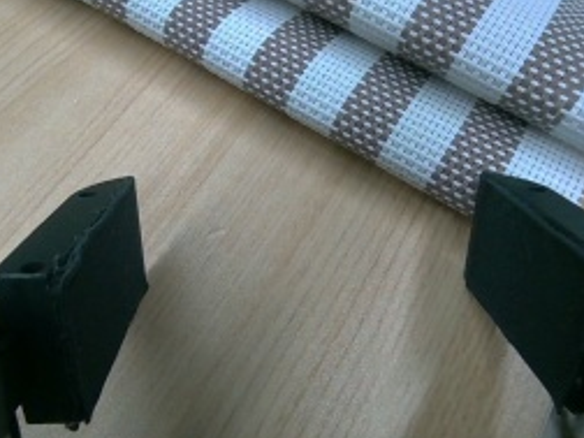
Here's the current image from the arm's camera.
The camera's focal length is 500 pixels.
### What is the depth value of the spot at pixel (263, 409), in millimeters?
Around 93 mm.

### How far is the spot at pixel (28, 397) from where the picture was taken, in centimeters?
Maybe 6.8 cm.

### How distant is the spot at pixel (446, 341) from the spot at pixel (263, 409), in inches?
Roughly 1.5 in.

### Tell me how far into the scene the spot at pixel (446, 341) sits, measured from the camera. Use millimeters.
It's 100 mm away.

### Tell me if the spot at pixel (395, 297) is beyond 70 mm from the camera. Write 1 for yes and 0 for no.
1

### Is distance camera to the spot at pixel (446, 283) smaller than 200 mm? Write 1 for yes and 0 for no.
1

